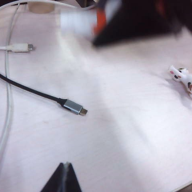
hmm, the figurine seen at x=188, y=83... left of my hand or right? For the figurine seen at x=188, y=83, it's right.
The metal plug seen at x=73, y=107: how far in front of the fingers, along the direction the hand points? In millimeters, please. 109 mm or so.
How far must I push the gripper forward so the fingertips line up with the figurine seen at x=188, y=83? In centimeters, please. The figurine seen at x=188, y=83 is 14.5 cm ahead.
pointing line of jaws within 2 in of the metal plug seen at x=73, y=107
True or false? true
